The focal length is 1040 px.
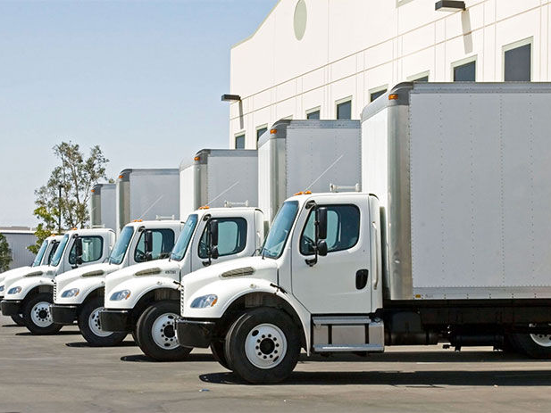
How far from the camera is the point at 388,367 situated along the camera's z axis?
1581cm

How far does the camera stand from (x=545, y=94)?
533 inches

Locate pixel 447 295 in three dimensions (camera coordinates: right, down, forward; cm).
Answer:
(221, 114, 1338)

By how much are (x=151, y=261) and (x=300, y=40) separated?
17533mm

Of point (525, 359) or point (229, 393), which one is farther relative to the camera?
point (525, 359)

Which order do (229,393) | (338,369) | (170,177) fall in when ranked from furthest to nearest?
(170,177) > (338,369) > (229,393)

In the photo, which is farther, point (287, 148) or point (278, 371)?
point (287, 148)

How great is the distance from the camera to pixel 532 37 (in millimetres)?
22016

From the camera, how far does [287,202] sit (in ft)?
46.4

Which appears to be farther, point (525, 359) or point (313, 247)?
point (525, 359)

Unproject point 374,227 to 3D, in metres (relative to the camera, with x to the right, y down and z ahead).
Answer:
(1.29, 0.28, 13.58)

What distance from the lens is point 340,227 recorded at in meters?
13.7

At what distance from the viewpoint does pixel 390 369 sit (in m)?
15.5

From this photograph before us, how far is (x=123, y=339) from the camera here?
20491mm

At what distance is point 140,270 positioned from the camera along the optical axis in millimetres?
17790

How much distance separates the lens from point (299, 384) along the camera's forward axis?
13274 millimetres

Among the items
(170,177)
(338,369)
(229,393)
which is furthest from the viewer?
(170,177)

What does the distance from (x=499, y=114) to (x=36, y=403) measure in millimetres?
6771

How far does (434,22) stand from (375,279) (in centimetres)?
1383

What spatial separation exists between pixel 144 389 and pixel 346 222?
337cm

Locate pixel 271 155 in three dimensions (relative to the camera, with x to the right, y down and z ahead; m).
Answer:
(-0.06, -0.85, 17.52)

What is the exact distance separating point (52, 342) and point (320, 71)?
14477 mm

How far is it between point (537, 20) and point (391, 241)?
409 inches
